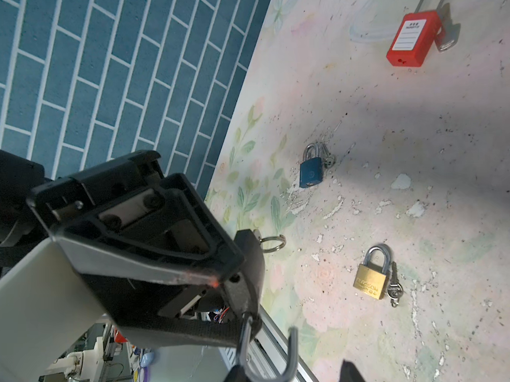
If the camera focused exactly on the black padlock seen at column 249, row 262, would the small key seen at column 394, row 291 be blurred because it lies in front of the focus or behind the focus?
behind the focus
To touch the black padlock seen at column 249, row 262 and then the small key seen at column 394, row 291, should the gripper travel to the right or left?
right
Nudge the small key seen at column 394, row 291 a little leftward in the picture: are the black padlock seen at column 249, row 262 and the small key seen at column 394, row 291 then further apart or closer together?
closer together
